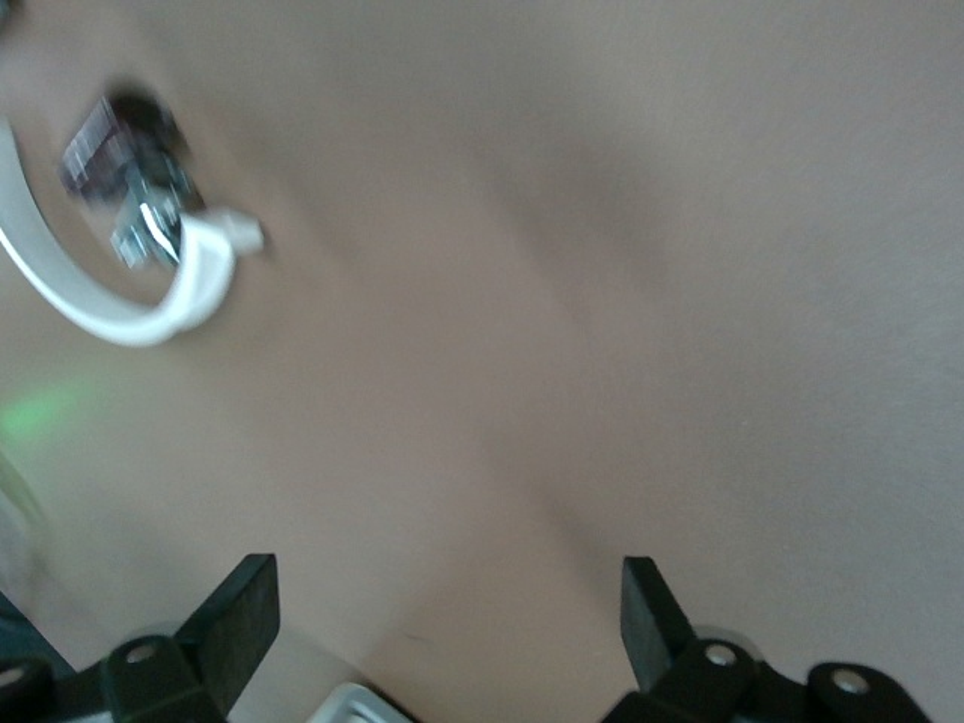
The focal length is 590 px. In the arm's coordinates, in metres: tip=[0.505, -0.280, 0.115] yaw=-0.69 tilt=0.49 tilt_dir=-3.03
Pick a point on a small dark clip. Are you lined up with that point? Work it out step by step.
Small dark clip: pixel (124, 142)
Where the gripper would land: (552, 402)
Error right in the image ≈ -0.198 m
Error up in the image ≈ 0.111 m
Image right, in the arm's axes = (cos(yaw), sin(yaw)) = (cos(-0.69), sin(-0.69)) = (0.771, -0.637)
Image up, in the arm's axes = (-sin(yaw), cos(yaw)) = (0.637, 0.771)
Move = error right * image right + error up * image up = -0.198 * (0.771, -0.637) + 0.111 * (0.637, 0.771) = (-0.082, 0.212) m
Target = tip + move = (0.505, -0.280) + (-0.082, 0.212) = (0.423, -0.068) m
Length of the move = sqrt((-0.082)^2 + 0.212^2) = 0.227 m
Lined up (within 0.02 m)? 0.227 >= 0.02, so no
